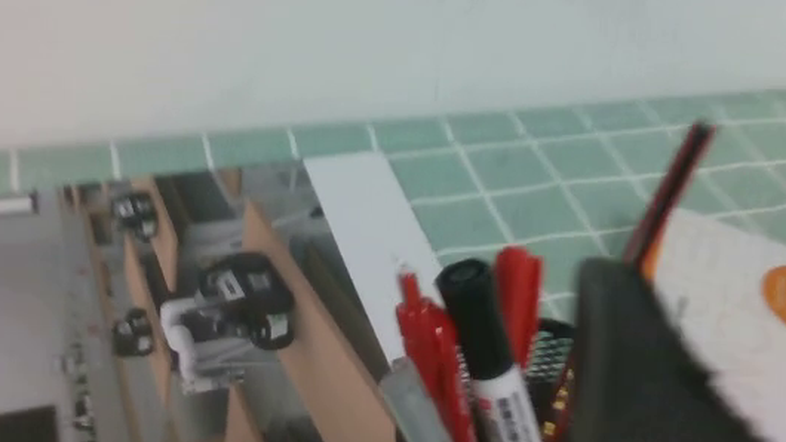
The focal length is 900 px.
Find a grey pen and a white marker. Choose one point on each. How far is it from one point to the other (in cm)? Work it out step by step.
Grey pen: pixel (430, 424), depth ≈ 23.9 cm
White marker: pixel (496, 377), depth ≈ 25.4 cm
Gap across the image ≈ 2.1 cm
Depth gap = 25.4 − 23.9 = 1.5 cm
Total distance = √(gap across the image² + depth gap²) = √(2.1² + 1.5²) = 2.6 cm
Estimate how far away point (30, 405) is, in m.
0.36
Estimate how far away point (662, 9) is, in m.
0.55
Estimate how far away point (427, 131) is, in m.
0.55
